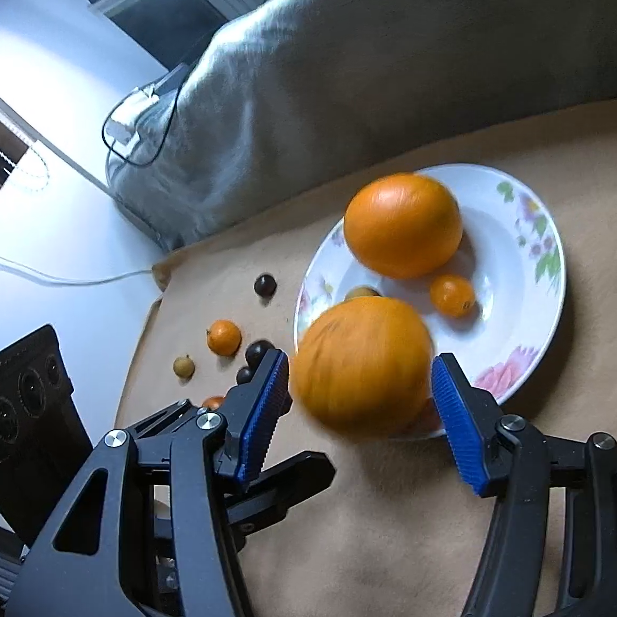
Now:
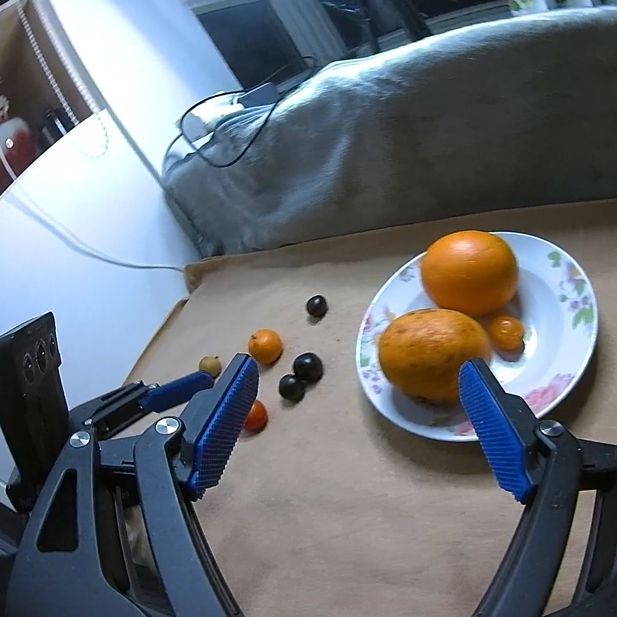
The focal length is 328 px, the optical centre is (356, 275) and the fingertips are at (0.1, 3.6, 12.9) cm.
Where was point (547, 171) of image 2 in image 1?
[486, 85]
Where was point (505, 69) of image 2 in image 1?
out of view
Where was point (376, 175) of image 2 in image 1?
[291, 133]
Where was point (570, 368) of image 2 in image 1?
[534, 339]
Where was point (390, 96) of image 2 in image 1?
[278, 46]
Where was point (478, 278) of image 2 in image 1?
[407, 234]
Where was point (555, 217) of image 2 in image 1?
[507, 138]
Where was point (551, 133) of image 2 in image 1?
[480, 39]
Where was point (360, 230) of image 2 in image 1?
[298, 192]
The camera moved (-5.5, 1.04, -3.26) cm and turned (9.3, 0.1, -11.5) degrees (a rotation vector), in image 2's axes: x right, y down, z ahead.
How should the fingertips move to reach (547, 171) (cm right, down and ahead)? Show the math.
Match in image 1: (486, 85)
Lens distortion: too large to triangulate
Estimated depth ~ 24.8 cm
Right of the camera ~ 17.2 cm
Down from the camera ~ -9.4 cm
Offset = (right, down, depth) - fingertips = (17.2, -9.4, 24.8) - (0.1, 3.6, 12.9) = (17.1, -13.0, 11.9) cm
Is that point where the fingertips would close? no
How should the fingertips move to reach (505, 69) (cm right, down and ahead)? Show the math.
Match in image 1: out of view, so can't triangulate
Estimated depth ~ 20.1 cm
Right of the camera ~ 11.7 cm
Down from the camera ~ -16.2 cm
Offset = (right, down, depth) - fingertips = (11.7, -16.2, 20.1) - (0.1, 3.6, 12.9) = (11.6, -19.8, 7.2) cm
Is that point where the fingertips would close? no
